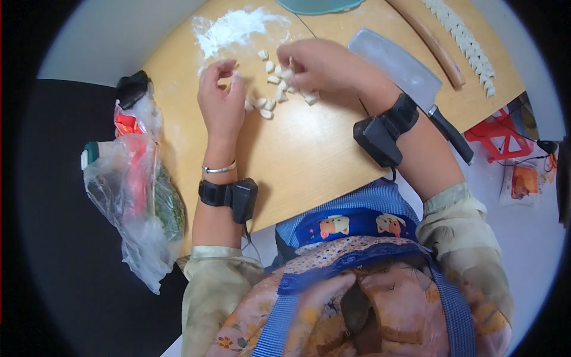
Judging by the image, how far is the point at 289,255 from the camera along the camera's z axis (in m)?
0.38

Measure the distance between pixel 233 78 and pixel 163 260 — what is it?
39.5 centimetres

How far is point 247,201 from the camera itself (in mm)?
255

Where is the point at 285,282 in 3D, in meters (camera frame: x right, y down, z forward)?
(-0.010, 0.131, 0.214)

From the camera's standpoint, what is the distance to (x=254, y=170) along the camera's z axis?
30.7cm

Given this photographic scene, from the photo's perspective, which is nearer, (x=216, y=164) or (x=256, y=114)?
(x=216, y=164)

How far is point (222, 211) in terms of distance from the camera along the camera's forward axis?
0.27 m

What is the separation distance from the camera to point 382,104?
0.578ft

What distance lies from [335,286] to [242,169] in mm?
238

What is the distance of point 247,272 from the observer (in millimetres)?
275

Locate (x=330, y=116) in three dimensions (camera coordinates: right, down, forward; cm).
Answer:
(5.8, -10.2, 26.9)

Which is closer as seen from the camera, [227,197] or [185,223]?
[227,197]

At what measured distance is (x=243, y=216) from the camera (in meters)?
0.27

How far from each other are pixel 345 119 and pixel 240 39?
27.4cm

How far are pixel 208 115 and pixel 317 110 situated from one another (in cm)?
16.5

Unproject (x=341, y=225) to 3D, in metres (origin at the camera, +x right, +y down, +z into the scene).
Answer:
(0.096, 0.085, 0.348)

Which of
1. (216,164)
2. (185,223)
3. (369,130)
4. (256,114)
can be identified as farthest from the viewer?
(185,223)

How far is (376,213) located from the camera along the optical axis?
36.3 centimetres

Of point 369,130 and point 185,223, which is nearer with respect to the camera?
point 369,130

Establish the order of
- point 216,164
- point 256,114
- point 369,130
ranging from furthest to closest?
point 256,114, point 216,164, point 369,130

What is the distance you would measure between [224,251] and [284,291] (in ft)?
0.44

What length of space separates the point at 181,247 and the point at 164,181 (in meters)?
0.16

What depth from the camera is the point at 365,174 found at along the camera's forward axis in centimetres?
27.2
